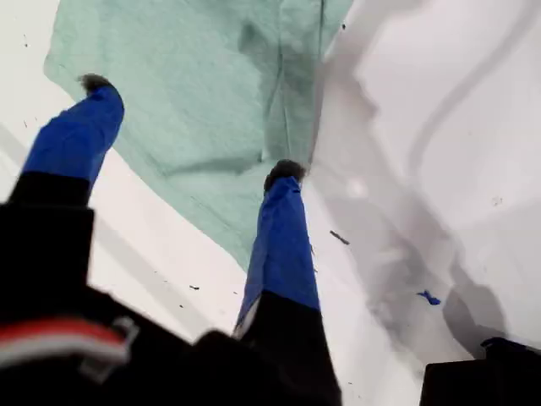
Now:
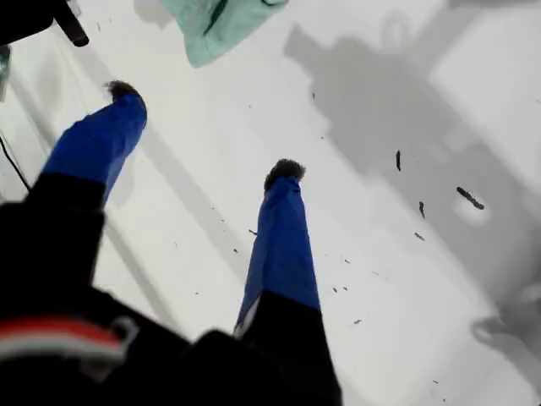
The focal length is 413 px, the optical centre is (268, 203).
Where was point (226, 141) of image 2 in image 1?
[159, 215]
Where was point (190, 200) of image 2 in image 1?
[135, 268]
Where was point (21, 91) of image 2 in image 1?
out of view
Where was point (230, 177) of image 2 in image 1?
[166, 243]
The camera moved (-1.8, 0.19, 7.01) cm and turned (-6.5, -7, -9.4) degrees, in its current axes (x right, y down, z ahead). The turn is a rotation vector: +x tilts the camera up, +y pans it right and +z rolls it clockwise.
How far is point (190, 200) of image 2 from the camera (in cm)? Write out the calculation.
Same point in image 1: (135, 268)
Lens distortion: small
Corrected for the turn = (135, 268) rotated by (6.5, 7, 9.4) degrees = (185, 202)
Disparity in x = 185 - 190 = -5 px, too small to triangulate
Estimated depth: about 36.1 cm
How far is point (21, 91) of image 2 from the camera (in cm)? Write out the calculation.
Same point in image 1: out of view, so can't triangulate
Estimated depth: about 51.0 cm
